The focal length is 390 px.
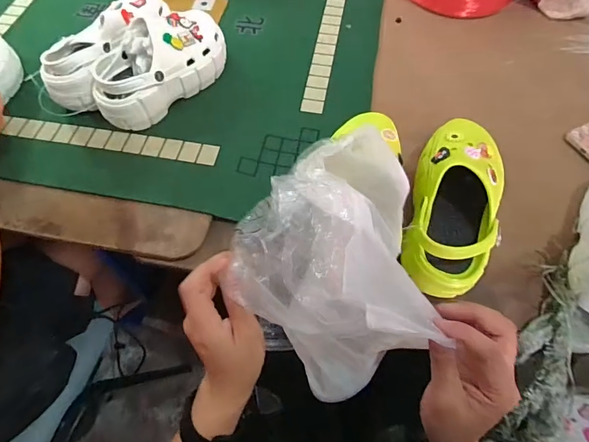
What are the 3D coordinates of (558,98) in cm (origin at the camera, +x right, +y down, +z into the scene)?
(44.3, -20.6, 65.3)

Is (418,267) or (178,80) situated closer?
(418,267)

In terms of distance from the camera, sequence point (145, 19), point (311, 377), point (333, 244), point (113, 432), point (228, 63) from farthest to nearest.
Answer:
point (113, 432), point (228, 63), point (145, 19), point (311, 377), point (333, 244)

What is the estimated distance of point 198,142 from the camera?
0.621 meters

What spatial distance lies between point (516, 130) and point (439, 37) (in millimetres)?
231

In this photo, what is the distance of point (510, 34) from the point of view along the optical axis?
27.81 inches

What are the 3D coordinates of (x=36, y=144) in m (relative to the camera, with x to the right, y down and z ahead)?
(-0.410, -0.121, 0.620)

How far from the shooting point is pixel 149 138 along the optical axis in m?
0.626

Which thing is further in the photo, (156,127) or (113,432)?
(113,432)

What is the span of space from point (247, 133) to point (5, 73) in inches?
16.51

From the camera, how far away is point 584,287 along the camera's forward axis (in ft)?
1.539

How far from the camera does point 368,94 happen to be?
675 millimetres

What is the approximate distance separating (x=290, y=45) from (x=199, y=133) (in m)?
0.262

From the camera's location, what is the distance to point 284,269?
11.10 inches

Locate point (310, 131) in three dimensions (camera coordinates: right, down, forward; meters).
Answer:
(0.027, -0.149, 0.649)

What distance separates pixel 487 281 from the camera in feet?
1.704

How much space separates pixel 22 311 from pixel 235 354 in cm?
46.7

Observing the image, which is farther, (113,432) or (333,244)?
(113,432)

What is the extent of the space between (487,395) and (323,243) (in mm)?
162

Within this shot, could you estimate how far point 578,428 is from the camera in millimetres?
575

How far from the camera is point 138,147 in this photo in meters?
0.618

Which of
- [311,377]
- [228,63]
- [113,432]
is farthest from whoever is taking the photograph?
[113,432]

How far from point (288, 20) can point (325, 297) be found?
664 mm
